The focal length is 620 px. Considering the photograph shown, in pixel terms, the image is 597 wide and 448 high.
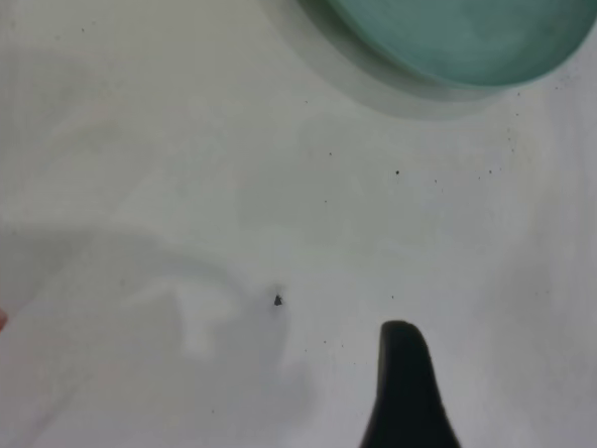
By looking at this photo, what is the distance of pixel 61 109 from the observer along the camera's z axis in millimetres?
245

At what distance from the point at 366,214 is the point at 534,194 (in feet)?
0.356

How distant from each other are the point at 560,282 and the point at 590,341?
4.0 centimetres

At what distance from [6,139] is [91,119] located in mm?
32

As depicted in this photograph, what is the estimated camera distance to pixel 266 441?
0.270 meters

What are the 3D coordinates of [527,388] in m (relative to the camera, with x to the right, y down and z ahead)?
(0.122, 0.088, 0.332)

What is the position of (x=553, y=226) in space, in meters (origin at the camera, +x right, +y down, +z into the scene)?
(0.142, 0.001, 0.348)

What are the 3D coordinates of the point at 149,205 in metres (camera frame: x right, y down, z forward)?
(-0.062, -0.008, 0.257)

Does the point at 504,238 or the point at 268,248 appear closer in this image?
the point at 268,248

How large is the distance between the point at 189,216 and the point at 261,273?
0.041 metres

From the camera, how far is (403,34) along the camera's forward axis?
0.308 meters

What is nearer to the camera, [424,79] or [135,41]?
[135,41]

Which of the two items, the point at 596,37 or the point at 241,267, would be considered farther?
the point at 596,37

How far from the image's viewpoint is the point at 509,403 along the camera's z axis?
0.327m

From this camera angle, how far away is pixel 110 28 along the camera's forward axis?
25.5 centimetres

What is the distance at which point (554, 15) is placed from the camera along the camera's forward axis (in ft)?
1.121

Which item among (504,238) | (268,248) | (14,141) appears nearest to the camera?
(14,141)

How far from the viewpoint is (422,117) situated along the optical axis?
31.7 centimetres

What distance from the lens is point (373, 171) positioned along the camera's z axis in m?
0.302

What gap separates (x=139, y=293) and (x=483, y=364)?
0.592 feet

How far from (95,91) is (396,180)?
14.6 cm

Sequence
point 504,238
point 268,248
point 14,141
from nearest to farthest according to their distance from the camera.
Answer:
point 14,141 → point 268,248 → point 504,238

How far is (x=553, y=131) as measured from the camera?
35.4 centimetres
